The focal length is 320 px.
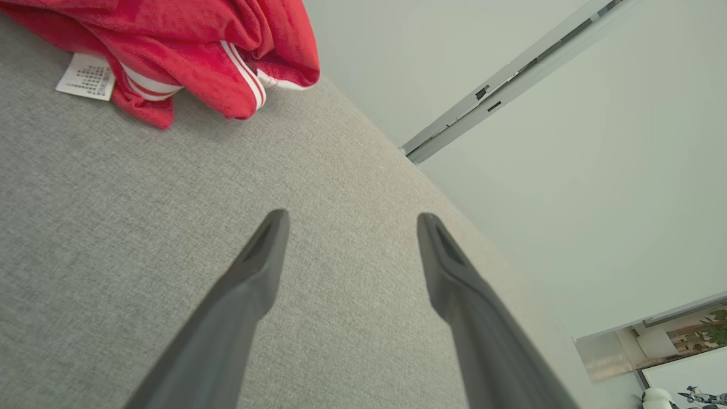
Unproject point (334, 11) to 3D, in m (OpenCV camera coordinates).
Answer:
(-0.065, -0.434, 0.707)

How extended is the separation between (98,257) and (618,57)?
0.973 meters

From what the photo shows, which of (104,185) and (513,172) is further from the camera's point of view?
(513,172)

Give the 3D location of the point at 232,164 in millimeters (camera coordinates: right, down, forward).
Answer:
(-91, -28, 217)

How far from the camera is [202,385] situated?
5.4 centimetres

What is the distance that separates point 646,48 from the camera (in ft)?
2.310

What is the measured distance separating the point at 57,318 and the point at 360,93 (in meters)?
0.786

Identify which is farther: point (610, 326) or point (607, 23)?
point (610, 326)

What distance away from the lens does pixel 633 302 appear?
47.19 inches

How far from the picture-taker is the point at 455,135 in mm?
878

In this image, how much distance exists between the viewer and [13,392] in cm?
10.2

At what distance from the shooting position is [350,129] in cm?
38.5

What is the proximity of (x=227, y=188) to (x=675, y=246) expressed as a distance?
1360mm

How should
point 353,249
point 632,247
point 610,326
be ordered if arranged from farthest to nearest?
point 610,326 > point 632,247 > point 353,249

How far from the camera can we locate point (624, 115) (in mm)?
798

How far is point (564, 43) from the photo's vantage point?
2.352 feet

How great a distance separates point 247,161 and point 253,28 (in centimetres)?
8.8

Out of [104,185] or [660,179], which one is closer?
[104,185]

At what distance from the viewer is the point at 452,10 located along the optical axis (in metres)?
0.692

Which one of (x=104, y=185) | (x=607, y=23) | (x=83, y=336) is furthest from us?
(x=607, y=23)

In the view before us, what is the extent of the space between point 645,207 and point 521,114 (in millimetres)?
499

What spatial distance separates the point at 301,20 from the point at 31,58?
0.163 metres

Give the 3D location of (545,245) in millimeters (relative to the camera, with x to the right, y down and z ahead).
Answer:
(598, 137, 1079)
